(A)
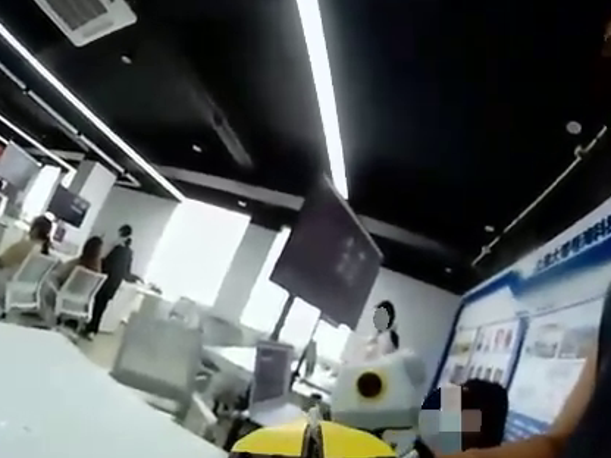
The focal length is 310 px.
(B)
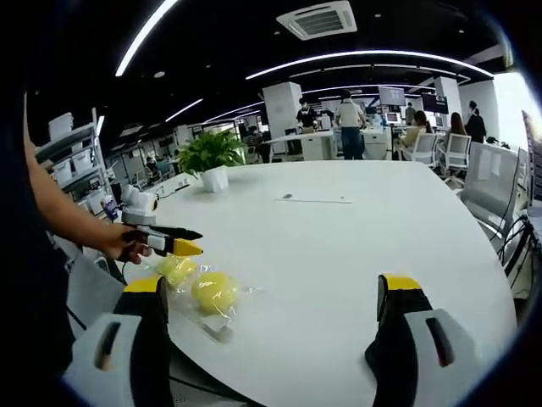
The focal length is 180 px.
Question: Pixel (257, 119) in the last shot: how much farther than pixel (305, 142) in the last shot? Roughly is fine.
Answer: around 269 cm

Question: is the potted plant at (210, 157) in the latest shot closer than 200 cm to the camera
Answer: yes

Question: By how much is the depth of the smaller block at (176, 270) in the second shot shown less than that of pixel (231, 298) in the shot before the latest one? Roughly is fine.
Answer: 461 cm

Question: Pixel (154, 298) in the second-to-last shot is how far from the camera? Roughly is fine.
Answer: around 400 cm

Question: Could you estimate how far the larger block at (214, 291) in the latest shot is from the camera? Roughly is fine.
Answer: around 27 cm

